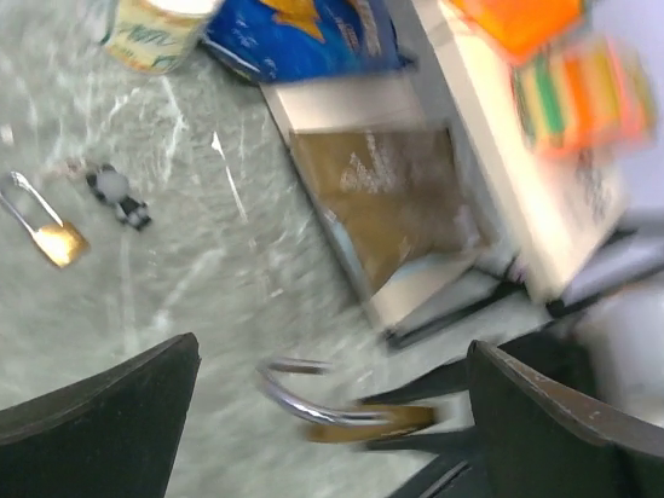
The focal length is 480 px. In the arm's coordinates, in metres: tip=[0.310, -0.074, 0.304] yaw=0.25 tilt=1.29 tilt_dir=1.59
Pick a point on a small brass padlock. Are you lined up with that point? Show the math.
Small brass padlock: at (59, 241)
Where the gripper would land if lowered straight down: (109, 407)
Error right in the image ≈ -0.060 m
Error up in the image ≈ 0.118 m
Image right, in the arm's axes = (cos(yaw), sin(yaw)) = (cos(0.25), sin(0.25)) = (0.969, 0.247)
Image up, in the arm's axes = (-sin(yaw), cos(yaw)) = (-0.247, 0.969)
Move = error right × image right + error up × image up = -0.060 × (0.969, 0.247) + 0.118 × (-0.247, 0.969) = (-0.087, 0.100) m
Target = tip + move = (0.310, -0.074) + (-0.087, 0.100) = (0.223, 0.026) m
Distance to move = √((-0.087)² + 0.100²) = 0.133 m
Lined up (within 0.02 m)? 0.133 ≥ 0.02, so no
